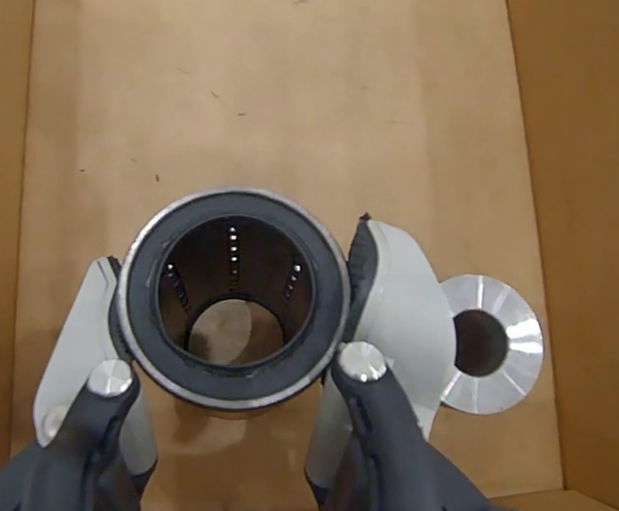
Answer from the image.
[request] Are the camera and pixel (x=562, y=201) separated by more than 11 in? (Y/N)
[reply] N
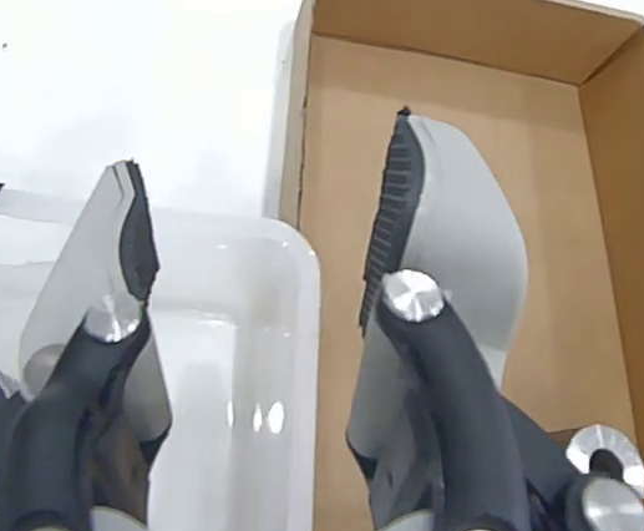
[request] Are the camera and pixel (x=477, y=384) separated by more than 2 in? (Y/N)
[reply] Y
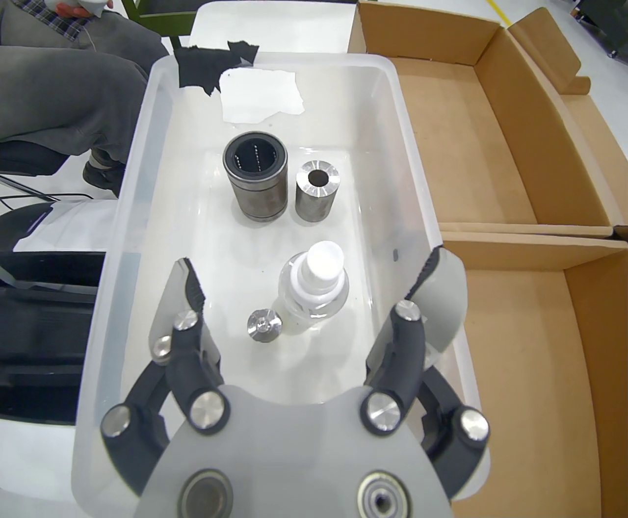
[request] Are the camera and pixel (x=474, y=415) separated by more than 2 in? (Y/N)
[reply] Y
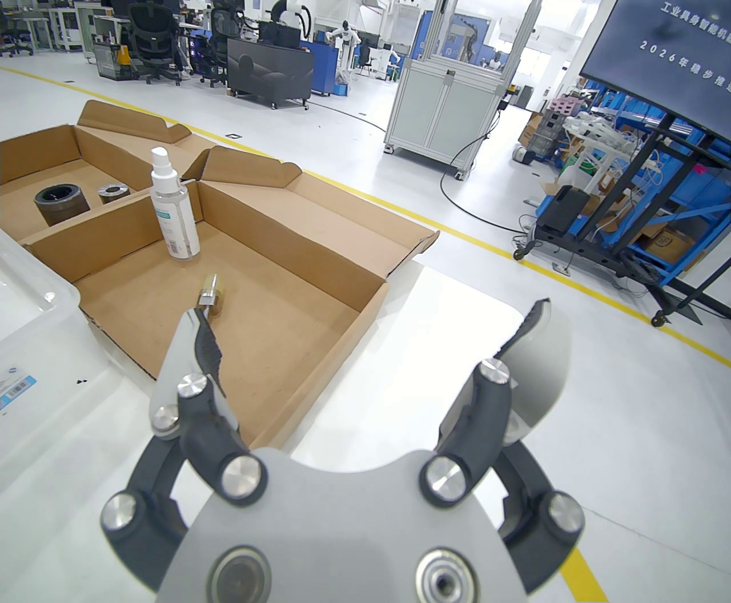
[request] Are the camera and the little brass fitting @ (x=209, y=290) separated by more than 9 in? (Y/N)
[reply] Y
